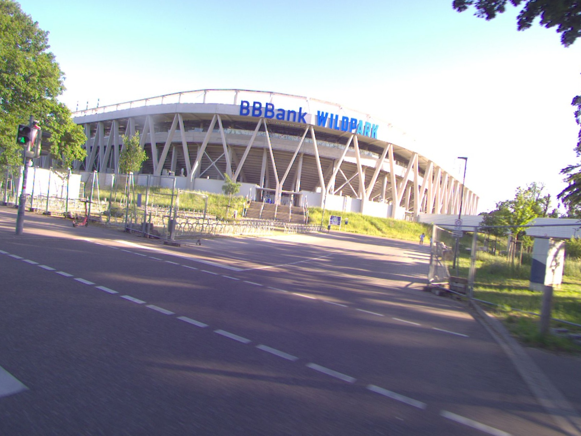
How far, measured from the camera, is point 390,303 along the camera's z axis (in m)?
7.67

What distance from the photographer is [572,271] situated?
23784 millimetres

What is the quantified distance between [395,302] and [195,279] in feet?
14.6

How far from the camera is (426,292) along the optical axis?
10680mm

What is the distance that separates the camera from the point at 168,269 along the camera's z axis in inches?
336

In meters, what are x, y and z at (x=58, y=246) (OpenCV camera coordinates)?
(-6.38, 0.77, 10.09)

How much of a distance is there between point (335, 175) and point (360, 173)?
615 cm

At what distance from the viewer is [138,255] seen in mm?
10186

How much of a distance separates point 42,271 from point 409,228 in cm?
7046

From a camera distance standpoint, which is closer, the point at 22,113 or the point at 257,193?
the point at 22,113

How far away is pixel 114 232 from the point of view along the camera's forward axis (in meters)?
17.2

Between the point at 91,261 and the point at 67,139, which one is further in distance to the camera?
the point at 67,139

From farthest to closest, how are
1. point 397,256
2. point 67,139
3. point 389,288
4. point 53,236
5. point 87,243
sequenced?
point 67,139
point 397,256
point 53,236
point 87,243
point 389,288

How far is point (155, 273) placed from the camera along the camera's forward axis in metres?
7.90

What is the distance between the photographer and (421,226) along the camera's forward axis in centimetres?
7418

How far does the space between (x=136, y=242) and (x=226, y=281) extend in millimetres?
7558

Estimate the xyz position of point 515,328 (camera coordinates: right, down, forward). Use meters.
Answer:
(4.04, 1.91, 6.26)

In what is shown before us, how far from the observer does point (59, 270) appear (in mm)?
7034

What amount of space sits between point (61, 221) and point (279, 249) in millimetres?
11758

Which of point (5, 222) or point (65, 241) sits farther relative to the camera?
point (5, 222)

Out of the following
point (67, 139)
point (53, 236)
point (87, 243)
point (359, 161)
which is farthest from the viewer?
point (359, 161)

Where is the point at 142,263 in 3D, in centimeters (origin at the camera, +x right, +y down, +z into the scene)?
(-368, 109, 906)

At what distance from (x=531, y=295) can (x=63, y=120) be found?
57653 mm
